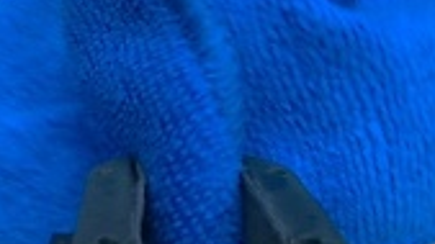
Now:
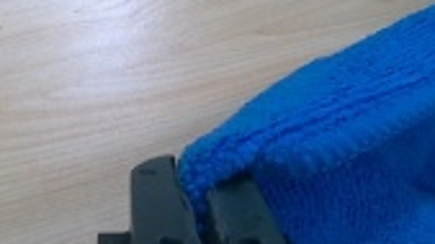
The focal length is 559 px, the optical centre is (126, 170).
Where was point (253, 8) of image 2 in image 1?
out of view
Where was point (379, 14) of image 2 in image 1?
out of view
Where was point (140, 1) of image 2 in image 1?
out of view
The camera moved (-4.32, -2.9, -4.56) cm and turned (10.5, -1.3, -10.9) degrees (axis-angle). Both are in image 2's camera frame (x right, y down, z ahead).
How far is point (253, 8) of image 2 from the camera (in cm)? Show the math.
Same point in image 1: out of view, so can't triangulate
Depth ≈ 29.3 cm
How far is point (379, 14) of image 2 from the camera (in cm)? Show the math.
Same point in image 1: out of view, so can't triangulate
Depth ≈ 30.7 cm
